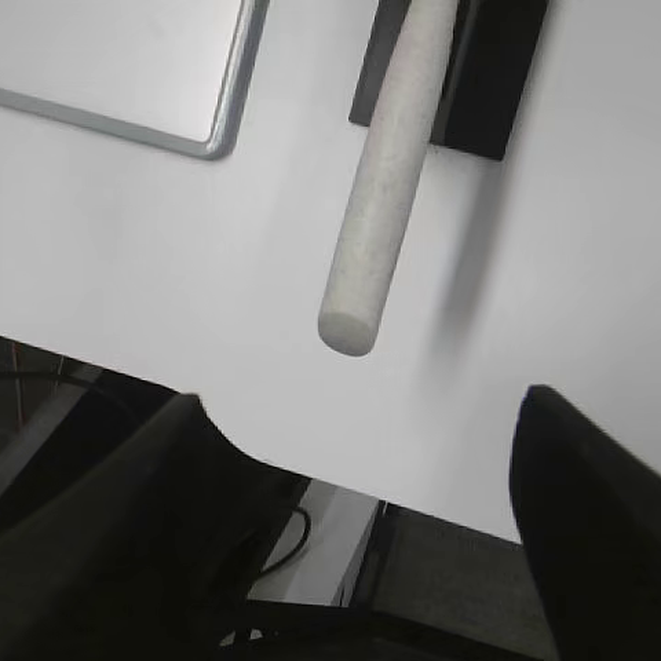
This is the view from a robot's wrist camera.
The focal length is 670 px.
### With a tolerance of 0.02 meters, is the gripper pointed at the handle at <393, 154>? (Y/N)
N

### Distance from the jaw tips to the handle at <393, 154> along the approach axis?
9.0 centimeters

